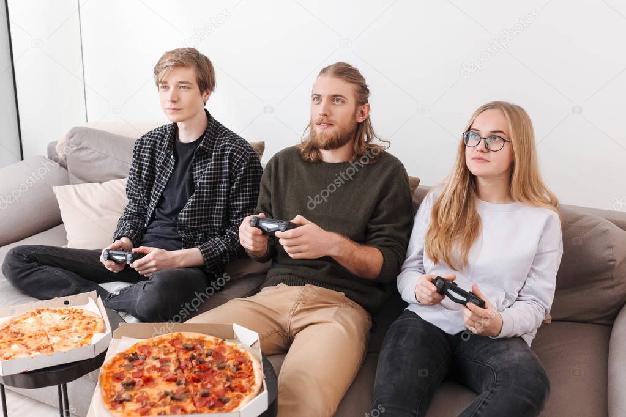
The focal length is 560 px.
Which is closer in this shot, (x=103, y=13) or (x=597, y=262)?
(x=597, y=262)

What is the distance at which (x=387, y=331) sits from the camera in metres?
1.78

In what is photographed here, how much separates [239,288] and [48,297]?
684 mm

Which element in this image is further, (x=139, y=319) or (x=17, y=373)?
(x=139, y=319)

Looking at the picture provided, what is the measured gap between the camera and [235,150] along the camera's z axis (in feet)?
6.93

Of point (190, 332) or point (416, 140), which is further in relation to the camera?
point (416, 140)

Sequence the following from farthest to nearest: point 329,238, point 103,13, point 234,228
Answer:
1. point 103,13
2. point 234,228
3. point 329,238

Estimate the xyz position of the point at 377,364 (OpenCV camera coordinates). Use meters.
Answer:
(0.19, 0.47, 1.67)

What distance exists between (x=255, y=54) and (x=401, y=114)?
82 cm

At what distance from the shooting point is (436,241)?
171 cm

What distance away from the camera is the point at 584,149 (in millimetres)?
2314

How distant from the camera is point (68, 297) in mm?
1581

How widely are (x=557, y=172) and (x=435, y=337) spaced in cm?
117

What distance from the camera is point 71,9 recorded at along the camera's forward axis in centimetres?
335

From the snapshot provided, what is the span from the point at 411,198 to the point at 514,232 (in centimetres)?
40

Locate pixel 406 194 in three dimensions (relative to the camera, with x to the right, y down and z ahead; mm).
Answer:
(319, -47, 1914)

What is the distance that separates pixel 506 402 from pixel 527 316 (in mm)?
288

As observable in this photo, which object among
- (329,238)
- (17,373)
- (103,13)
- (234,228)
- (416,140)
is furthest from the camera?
(103,13)

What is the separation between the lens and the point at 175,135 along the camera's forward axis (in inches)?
88.3

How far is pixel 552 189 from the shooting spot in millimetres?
2424

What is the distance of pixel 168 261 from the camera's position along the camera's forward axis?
1.97m

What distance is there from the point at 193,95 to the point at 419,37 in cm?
104

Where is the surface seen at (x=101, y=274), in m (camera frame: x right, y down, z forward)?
(-0.79, 0.25, 2.10)
